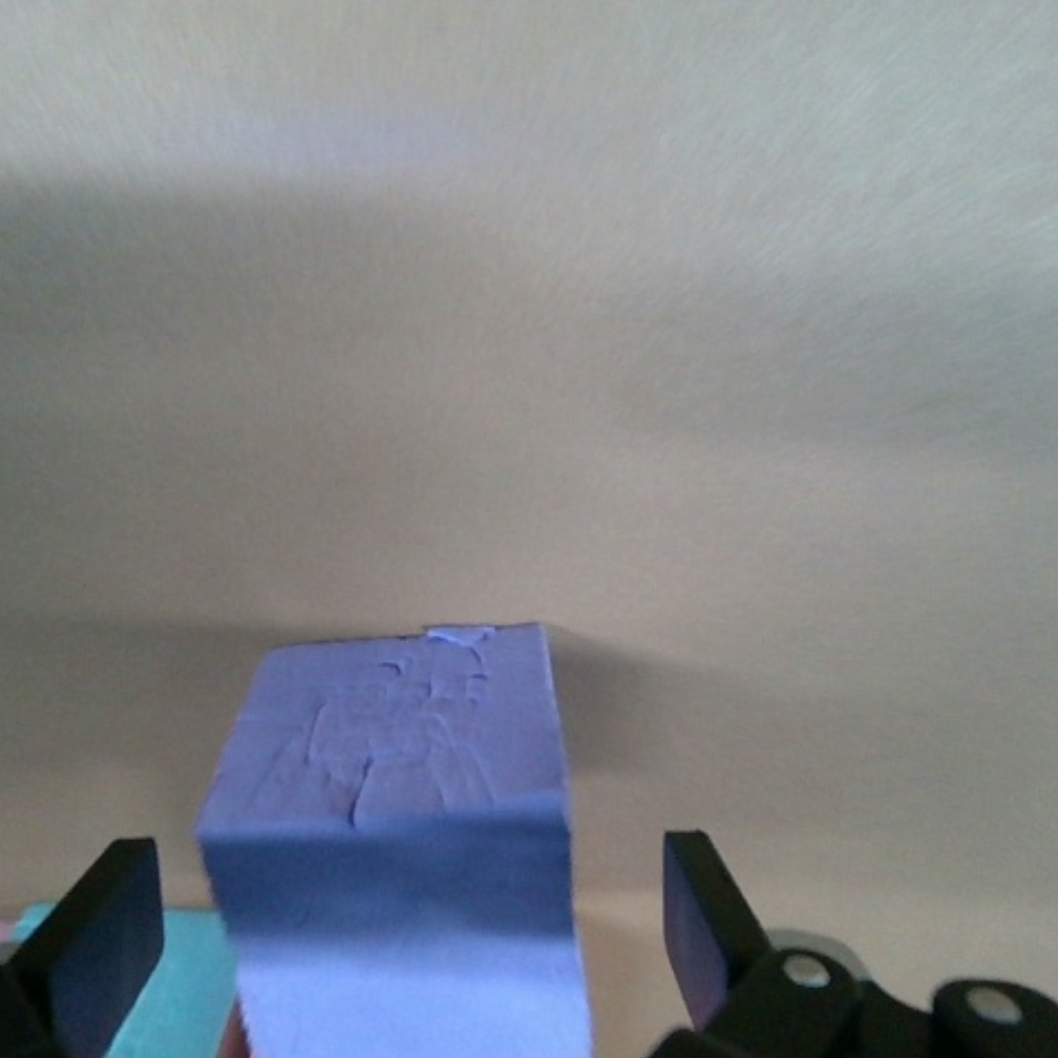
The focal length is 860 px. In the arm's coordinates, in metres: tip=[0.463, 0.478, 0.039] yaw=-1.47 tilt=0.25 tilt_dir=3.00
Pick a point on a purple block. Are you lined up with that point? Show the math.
Purple block: pixel (398, 849)
Where the gripper would land: (415, 844)
Gap right in the picture: about 0.001 m
Gap up in the picture: about 0.017 m
Picture right, in the arm's axes = (cos(yaw), sin(yaw)) = (cos(-1.47), sin(-1.47)) = (0.101, -0.995)
Picture up, in the arm's axes = (-sin(yaw), cos(yaw)) = (0.995, 0.101)
Move = gap right * picture right + gap up * picture up = 0.001 * (0.101, -0.995) + 0.017 * (0.995, 0.101) = (0.017, 0.001) m
New position = tip + move = (0.463, 0.478) + (0.017, 0.001) = (0.480, 0.479) m
Length of the move = sqrt(0.017^2 + 0.001^2) = 0.017 m
Lined up (within 0.02 m)? 0.017 < 0.02, so yes
